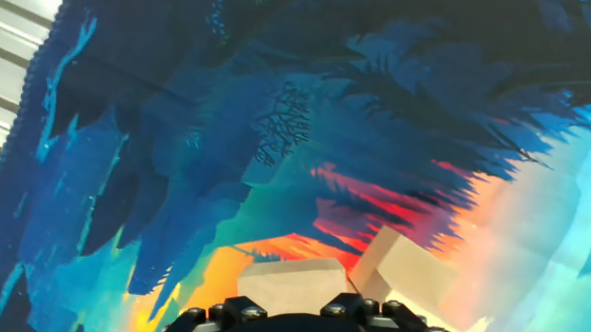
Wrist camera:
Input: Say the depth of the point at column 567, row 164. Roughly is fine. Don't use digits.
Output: forty-five centimetres
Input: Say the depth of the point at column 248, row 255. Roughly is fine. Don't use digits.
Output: forty-four centimetres
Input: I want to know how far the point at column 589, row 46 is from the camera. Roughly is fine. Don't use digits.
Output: forty-five centimetres
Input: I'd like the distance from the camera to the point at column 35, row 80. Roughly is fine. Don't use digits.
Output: forty-three centimetres
